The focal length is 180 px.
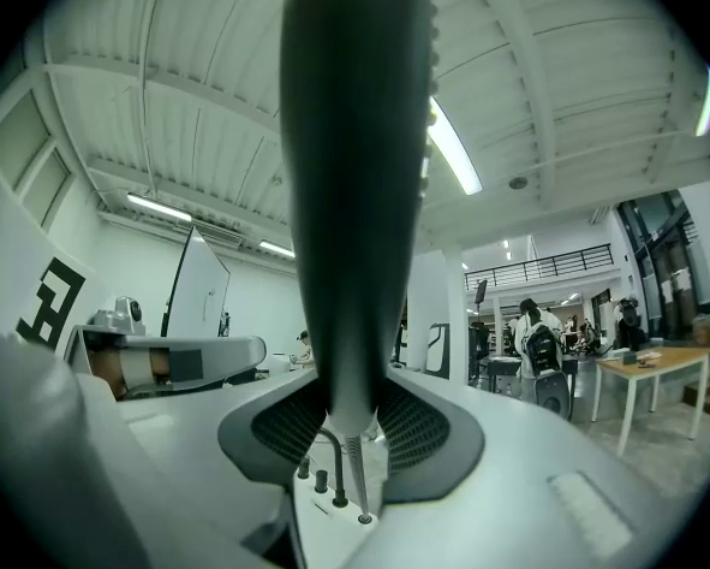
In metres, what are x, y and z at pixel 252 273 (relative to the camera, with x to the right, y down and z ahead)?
(-2.320, -0.238, 3.803)

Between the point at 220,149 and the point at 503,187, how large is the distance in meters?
3.289

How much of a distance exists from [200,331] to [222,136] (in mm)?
1873

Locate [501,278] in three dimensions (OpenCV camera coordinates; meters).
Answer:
(5.984, -0.217, 6.211)

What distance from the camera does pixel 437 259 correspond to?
145.82 inches

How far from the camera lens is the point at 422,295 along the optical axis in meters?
3.245

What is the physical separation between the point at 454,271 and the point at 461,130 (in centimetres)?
183.0

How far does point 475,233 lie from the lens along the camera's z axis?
7.602 feet

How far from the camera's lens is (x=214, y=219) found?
268.9 centimetres

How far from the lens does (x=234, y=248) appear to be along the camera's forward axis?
3.292 m

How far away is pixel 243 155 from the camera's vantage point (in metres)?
1.540

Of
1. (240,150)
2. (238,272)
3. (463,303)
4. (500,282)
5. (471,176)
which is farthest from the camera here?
(500,282)

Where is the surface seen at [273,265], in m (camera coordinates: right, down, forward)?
(-1.864, -0.434, 3.919)

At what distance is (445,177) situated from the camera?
1725 mm

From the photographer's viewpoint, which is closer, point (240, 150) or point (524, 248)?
point (240, 150)

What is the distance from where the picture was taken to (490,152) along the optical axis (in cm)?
128.0

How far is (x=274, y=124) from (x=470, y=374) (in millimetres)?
4228

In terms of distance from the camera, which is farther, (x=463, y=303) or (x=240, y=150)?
(x=463, y=303)

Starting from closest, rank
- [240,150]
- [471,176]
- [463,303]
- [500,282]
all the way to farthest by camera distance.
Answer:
[471,176] < [240,150] < [463,303] < [500,282]

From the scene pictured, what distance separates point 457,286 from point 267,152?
2.903m

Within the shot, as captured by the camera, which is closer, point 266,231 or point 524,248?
point 266,231

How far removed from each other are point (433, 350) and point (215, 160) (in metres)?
4.114

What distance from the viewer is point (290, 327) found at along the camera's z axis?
411.4 centimetres
